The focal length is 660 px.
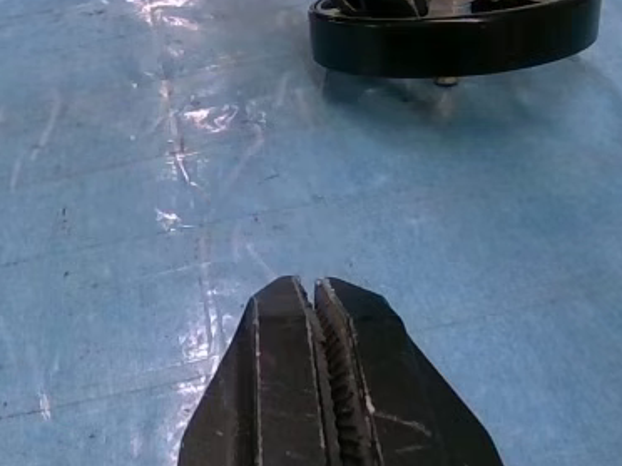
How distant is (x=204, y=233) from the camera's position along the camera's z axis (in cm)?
16.9

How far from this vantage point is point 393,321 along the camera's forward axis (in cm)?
8.4

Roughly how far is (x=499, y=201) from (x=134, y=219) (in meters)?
0.095

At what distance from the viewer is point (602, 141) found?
0.639 feet

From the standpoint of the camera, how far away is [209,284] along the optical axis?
0.156 metres

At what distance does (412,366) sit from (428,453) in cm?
1.2

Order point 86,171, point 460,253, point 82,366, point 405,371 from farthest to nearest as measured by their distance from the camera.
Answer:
point 86,171 > point 460,253 > point 82,366 > point 405,371

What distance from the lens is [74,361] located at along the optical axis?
14.0 centimetres

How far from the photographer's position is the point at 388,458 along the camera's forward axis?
0.063 m

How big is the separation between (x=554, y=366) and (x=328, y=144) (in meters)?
0.087

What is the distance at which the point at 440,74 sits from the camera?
0.589 feet

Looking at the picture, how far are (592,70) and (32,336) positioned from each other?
185mm

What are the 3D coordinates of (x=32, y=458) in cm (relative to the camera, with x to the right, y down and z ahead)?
(-5.5, 4.5, 12.4)

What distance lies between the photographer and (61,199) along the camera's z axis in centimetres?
17.9

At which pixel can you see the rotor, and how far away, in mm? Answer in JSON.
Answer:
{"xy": [458, 17], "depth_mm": 177}

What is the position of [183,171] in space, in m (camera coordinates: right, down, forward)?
(-0.037, -0.017, 0.187)

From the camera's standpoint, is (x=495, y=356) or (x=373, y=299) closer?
(x=373, y=299)

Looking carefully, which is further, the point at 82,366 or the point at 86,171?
the point at 86,171
